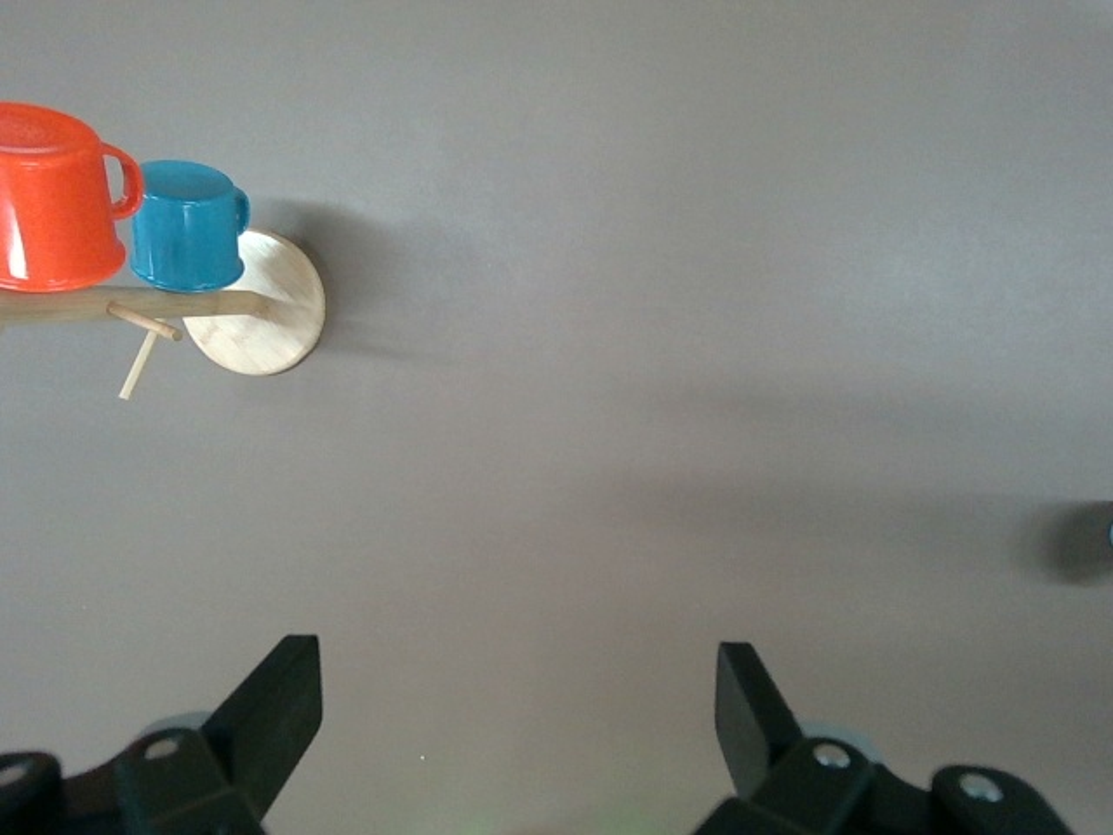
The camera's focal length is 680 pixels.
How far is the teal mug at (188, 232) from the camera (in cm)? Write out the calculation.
Real size ≈ 9.1 cm
Edges: (180, 290), (198, 163)
Size in pixels = √((198 - 180)² + (290 - 163)²) = 128 px
Distance = focal length × real size / size in pixels = 680 × 9.1 / 128 = 48.3 cm
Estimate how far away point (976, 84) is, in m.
0.564
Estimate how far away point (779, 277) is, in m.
0.598
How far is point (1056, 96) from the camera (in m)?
0.564
